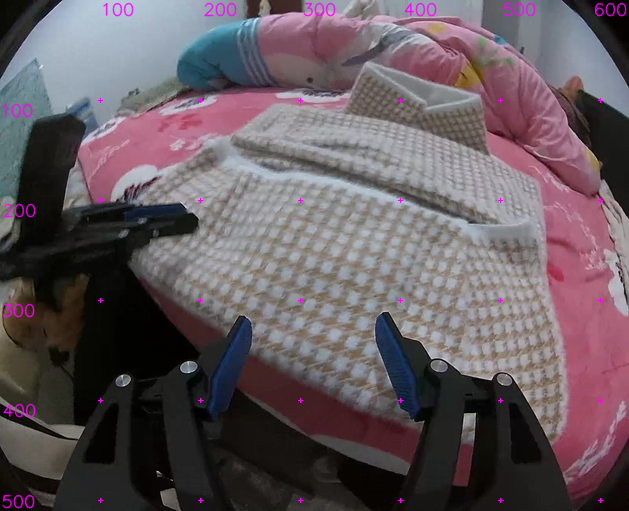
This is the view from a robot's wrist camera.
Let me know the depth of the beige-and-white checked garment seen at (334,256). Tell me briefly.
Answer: Estimated at 168 millimetres.
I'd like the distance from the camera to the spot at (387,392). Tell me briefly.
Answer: About 122 millimetres.
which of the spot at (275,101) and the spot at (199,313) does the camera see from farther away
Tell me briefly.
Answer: Looks like the spot at (275,101).
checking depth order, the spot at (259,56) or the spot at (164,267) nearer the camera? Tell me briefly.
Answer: The spot at (164,267), by the look of it.
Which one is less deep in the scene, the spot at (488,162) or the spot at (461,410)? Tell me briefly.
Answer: The spot at (461,410) is closest.
